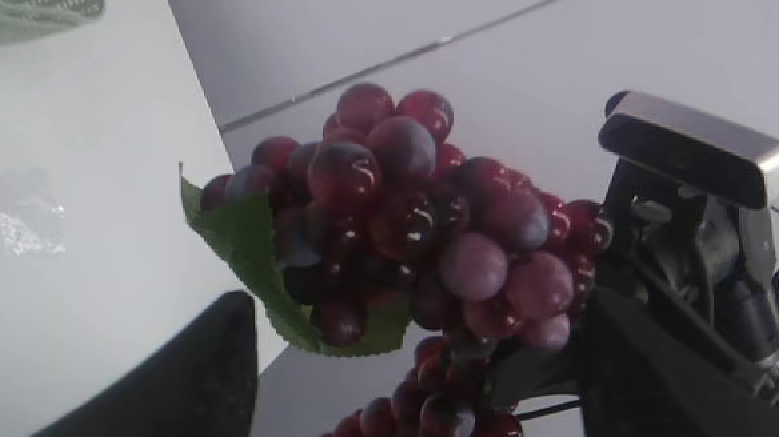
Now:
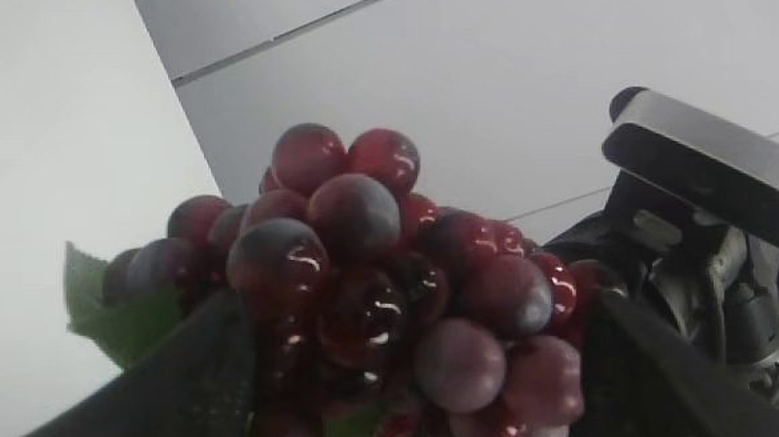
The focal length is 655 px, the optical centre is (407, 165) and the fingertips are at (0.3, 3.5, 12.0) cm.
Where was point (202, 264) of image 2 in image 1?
[281, 185]
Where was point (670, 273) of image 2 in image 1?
[663, 246]
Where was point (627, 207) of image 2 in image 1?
[625, 194]
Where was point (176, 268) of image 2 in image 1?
[263, 186]
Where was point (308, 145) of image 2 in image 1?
[366, 97]
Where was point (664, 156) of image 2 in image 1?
[649, 140]
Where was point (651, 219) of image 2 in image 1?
[645, 205]
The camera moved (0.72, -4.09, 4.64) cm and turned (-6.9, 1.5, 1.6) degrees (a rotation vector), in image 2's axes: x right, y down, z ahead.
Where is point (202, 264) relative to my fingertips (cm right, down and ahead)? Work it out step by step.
Match in image 1: (281, 185)
Lens distortion: small
Without the rotation = (281, 185) rotated by (6.9, -1.5, -1.6) degrees = (262, 110)
Disparity in y = 110 − 264 = -154 px
Pixels from centre = 110 − 165 = -55 px
Depth = (focal length × move down − pixels from centre × move ahead) / disparity = (655 × (-4.09) − (-55) × 4.64) / (-154) = (-2678.95 − (-255.2)) / (-154) = -2423.75 / (-154) = 15.7 cm
Right of the camera = (x − centre x) × depth / focal length = (202 − 407) × 15.7 / 655 = -4.9 cm
Down from the camera = (y − centre y) × depth / focal length = (264 − 165) × 15.7 / 655 = 2.4 cm
From the fingertips = (right, down, depth) − fingertips = (-4.9, 2.4, 15.7) − (0.3, 3.5, 12.0) = (-5.2, -1.1, 3.7) cm
Would the fingertips close on that exact spot? no
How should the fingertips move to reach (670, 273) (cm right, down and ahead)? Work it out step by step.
Match in image 1: (663, 246)
Lens distortion: small
Without the rotation = (663, 246) rotated by (6.9, -1.5, -1.6) degrees = (643, 160)
Disparity in y = 160 − 273 = -113 px
Pixels from centre = 160 − 165 = -5 px
Depth = (focal length × move down − pixels from centre × move ahead) / disparity = (655 × (-4.09) − (-5) × 4.64) / (-113) = (-2678.95 − (-23.2)) / (-113) = -2655.75 / (-113) = 23.5 cm
Right of the camera = (x − centre x) × depth / focal length = (670 − 407) × 23.5 / 655 = 9.4 cm
Down from the camera = (y − centre y) × depth / focal length = (273 − 165) × 23.5 / 655 = 3.9 cm
From the fingertips = (right, down, depth) − fingertips = (9.4, 3.9, 23.5) − (0.3, 3.5, 12.0) = (9.1, 0.4, 11.5) cm
Would the fingertips close on that exact spot? no
